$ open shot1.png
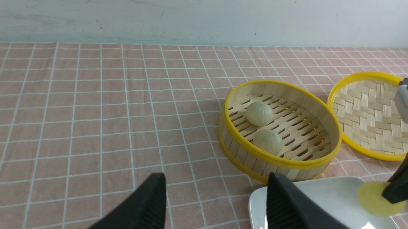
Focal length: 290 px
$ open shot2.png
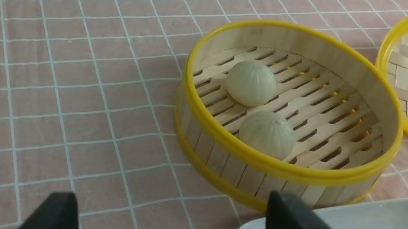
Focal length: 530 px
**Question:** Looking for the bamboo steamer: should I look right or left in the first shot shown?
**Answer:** right

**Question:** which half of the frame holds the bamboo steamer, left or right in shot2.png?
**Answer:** right

